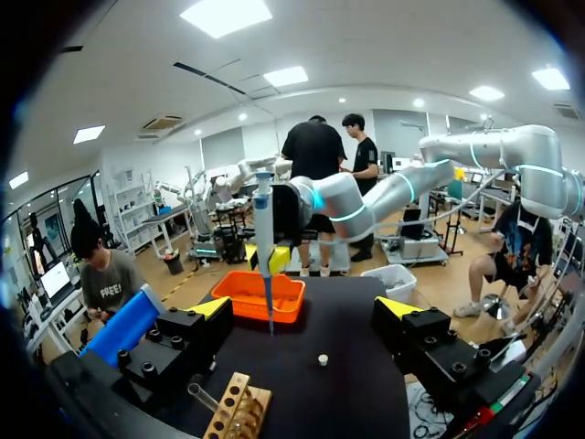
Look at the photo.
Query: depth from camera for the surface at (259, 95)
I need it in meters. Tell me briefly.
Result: Approximately 2.98 m.
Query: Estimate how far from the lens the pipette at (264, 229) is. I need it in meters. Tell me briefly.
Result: Somewhere near 0.23 m.
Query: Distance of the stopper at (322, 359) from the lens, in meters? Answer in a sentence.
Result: It's about 0.38 m away.
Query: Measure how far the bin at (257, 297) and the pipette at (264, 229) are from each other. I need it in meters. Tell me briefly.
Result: Best guess: 0.52 m.
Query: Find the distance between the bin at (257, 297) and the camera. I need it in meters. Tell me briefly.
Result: Close to 0.67 m.
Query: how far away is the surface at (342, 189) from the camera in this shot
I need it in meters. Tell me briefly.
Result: Estimated at 0.44 m.
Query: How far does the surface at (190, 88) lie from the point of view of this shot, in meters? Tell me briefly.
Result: Looks like 1.90 m.
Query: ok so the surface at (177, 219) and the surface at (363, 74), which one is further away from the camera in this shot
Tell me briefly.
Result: The surface at (177, 219).
